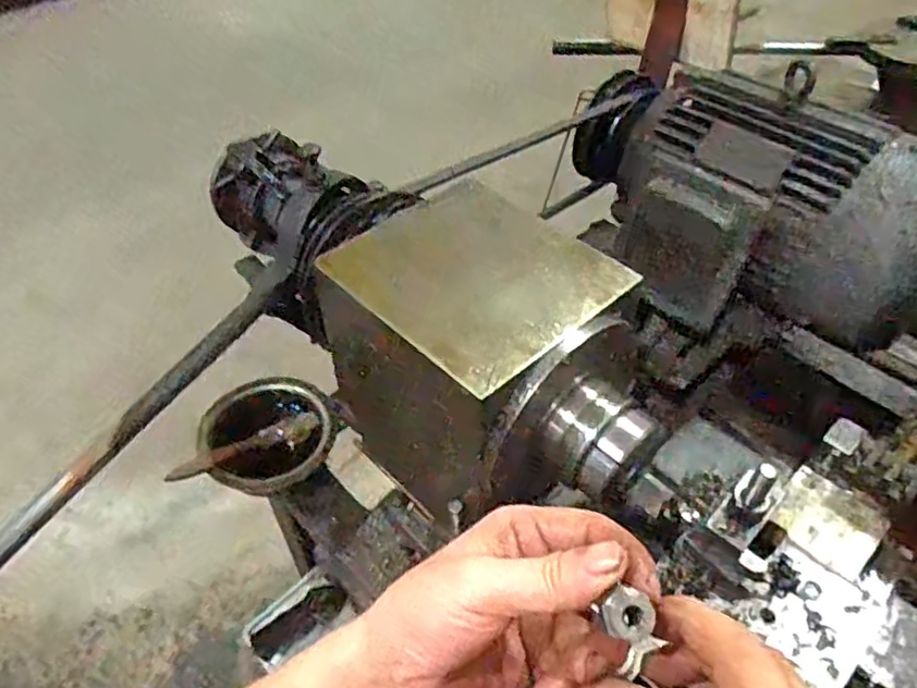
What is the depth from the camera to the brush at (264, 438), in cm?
66.1
